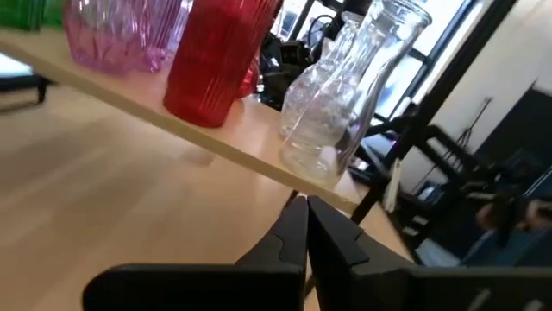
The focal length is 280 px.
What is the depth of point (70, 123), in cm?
38.7
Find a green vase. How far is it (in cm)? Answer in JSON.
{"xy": [21, 16], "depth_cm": 21.0}
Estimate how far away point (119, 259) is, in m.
0.252
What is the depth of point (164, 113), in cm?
20.6
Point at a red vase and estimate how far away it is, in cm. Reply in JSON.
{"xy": [228, 22], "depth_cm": 19.8}
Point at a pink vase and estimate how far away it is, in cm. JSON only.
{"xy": [106, 24], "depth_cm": 19.5}
